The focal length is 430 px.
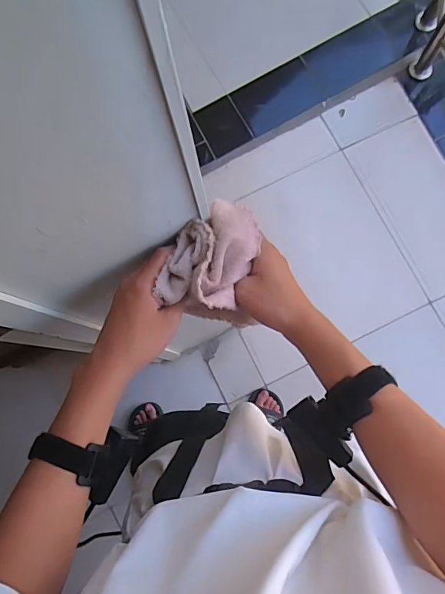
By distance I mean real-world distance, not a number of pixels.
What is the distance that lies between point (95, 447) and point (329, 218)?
1.279 metres

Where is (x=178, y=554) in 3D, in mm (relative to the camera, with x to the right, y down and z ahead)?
(-33, 192, 321)

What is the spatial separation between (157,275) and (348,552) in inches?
10.97

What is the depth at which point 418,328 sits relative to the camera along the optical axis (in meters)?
1.453

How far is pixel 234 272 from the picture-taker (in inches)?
17.07

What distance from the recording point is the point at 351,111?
5.126ft

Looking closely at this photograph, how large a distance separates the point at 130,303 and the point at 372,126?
4.770ft

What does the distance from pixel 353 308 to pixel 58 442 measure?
1.255 meters

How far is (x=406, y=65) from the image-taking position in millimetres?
1576

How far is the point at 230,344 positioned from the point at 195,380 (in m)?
0.164

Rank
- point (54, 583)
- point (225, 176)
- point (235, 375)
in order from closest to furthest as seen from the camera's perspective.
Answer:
point (54, 583), point (235, 375), point (225, 176)

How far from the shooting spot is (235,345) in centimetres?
142.9

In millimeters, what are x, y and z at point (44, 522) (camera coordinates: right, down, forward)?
(-147, 185, 354)

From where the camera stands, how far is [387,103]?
1.583 meters

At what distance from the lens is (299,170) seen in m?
1.537

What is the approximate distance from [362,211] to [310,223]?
0.584 feet

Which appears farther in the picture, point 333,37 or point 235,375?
point 333,37

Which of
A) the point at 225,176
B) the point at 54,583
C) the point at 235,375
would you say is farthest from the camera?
the point at 225,176

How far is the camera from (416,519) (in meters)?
0.339

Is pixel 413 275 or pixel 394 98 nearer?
pixel 413 275

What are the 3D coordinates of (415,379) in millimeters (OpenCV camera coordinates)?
(657, 281, 1466)

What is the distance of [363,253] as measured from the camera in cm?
145.4

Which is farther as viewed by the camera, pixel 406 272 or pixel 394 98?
pixel 394 98
